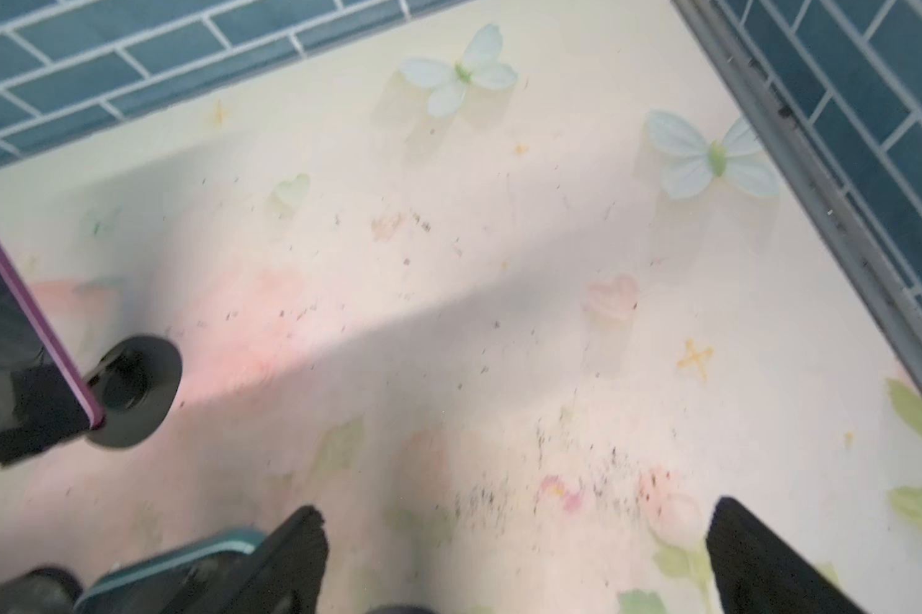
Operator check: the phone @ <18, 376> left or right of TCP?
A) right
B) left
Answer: B
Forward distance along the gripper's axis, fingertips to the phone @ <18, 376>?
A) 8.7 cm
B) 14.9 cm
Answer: B
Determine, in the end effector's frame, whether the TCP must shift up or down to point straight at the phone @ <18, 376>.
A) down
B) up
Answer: A
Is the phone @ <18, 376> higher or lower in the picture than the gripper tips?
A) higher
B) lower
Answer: A
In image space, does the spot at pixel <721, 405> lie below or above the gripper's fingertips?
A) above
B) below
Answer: A
